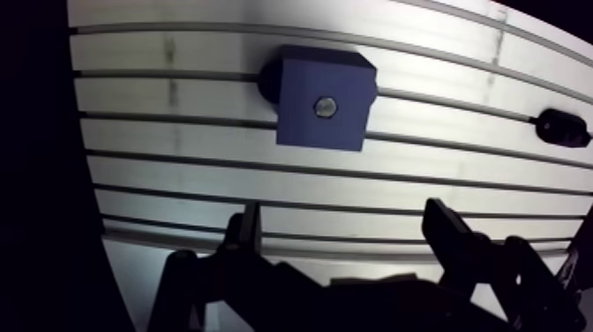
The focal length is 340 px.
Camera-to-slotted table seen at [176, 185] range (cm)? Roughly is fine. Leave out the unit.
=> 39
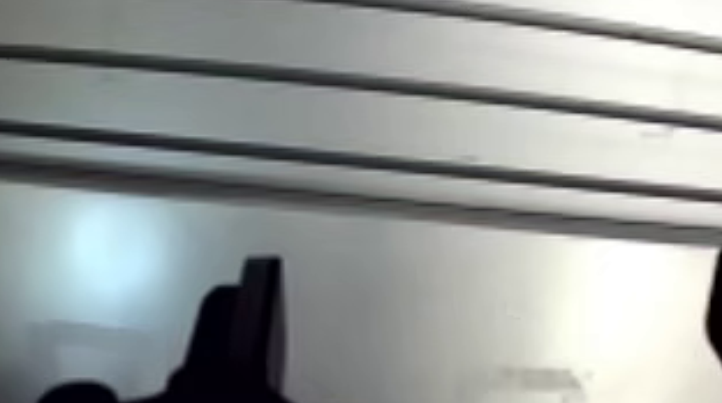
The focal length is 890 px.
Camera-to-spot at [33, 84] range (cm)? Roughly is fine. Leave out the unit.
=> 51
